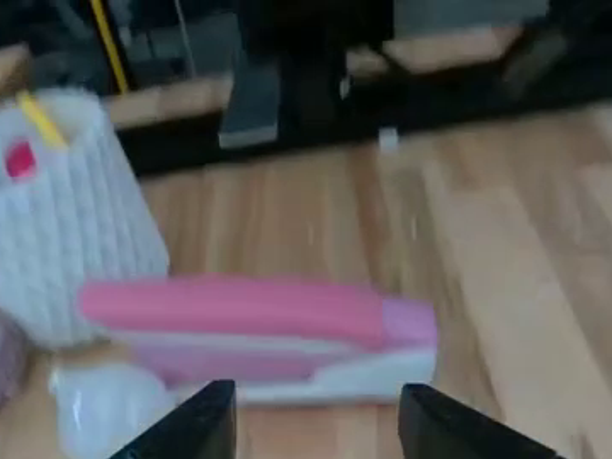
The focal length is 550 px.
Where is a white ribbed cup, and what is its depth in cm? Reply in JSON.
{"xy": [48, 230], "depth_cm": 30.6}
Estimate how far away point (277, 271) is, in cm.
37.5
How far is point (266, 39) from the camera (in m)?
0.408
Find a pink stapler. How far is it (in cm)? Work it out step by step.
Position in the image: (317, 342)
Endpoints: (107, 332), (435, 350)
Apparent size = sqrt((435 - 107)^2 + (350 - 332)^2) = 328 px
Actual size: about 15.8 cm
Distance = focal length * actual size / apparent size = 550 * 15.8 / 328 = 26.5 cm
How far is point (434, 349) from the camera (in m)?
0.259
